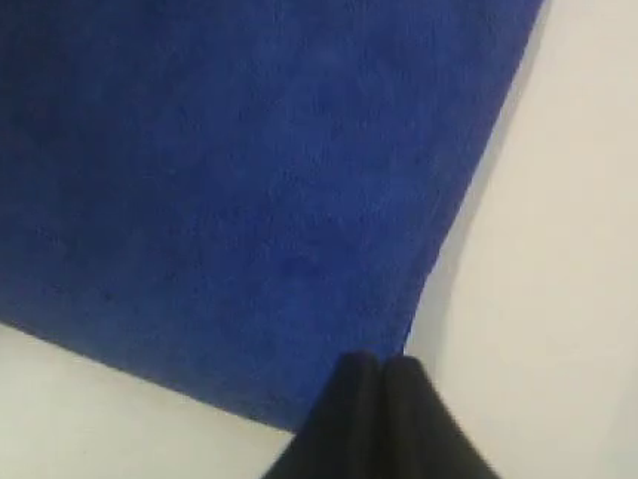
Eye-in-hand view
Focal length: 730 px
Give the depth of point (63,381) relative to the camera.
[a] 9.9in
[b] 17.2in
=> a
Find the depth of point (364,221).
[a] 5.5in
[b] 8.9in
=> b
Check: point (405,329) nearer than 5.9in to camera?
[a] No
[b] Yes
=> a
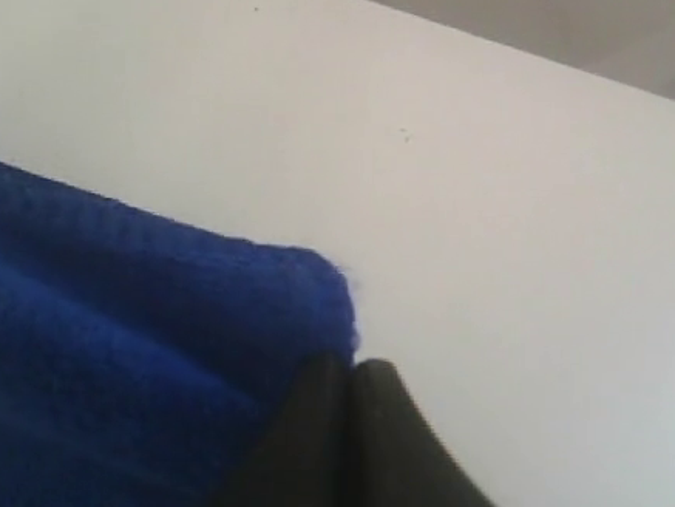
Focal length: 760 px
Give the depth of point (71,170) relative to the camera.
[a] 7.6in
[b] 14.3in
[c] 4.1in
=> b
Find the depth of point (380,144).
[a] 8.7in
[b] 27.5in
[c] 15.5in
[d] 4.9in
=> c
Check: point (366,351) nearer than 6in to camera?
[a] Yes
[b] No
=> b
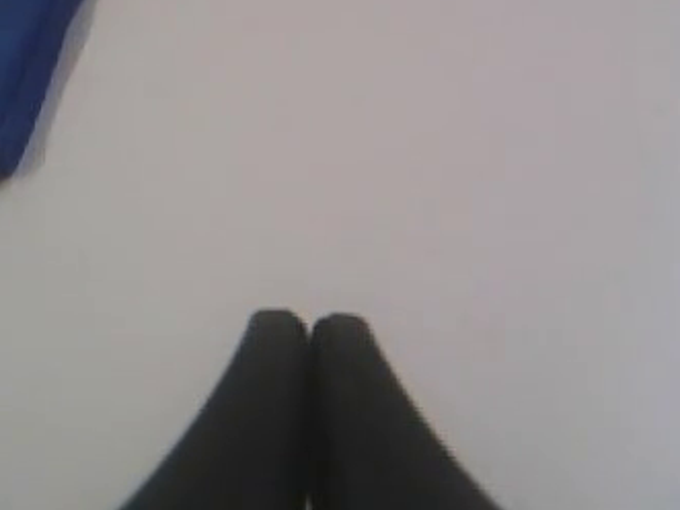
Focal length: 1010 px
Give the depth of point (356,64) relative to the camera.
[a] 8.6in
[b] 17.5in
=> b
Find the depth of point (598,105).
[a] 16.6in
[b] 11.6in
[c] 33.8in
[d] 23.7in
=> a
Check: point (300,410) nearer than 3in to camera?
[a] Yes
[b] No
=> b
